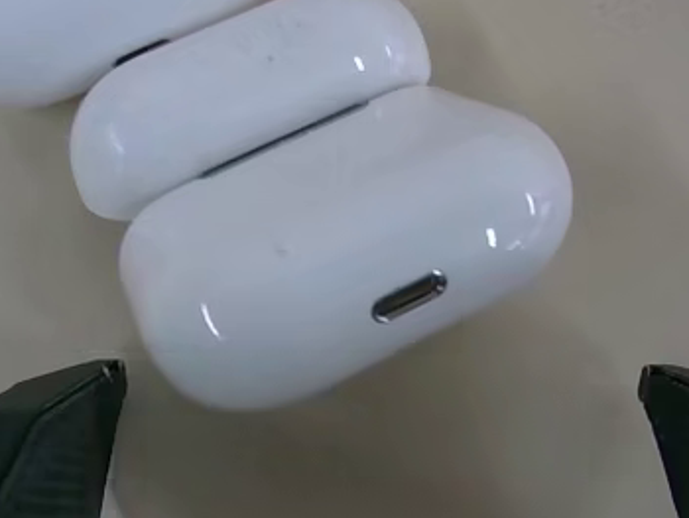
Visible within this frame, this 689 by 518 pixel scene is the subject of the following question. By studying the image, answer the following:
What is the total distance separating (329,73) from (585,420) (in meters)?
0.05

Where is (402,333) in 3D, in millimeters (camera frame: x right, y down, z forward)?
(6, 8, 85)

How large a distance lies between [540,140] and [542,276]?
0.073ft

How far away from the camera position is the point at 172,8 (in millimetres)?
98

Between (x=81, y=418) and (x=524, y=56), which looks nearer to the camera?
(x=81, y=418)

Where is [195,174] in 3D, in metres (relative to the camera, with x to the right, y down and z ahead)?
(-0.017, -0.010, 0.091)

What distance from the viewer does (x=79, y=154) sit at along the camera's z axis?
0.09 metres

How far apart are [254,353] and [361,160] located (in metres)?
0.02

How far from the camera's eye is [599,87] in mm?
113

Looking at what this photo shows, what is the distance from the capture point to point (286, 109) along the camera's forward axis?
91mm

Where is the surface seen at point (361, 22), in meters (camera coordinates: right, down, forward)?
(0.002, -0.028, 0.094)

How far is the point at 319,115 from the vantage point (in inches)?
3.66

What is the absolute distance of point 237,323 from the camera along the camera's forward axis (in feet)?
0.26

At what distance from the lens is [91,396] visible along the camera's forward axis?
0.08 meters

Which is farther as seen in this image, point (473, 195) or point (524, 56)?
point (524, 56)

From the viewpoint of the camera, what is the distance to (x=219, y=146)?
91 millimetres

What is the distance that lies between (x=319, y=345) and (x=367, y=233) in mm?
13

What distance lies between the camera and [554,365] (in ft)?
0.33
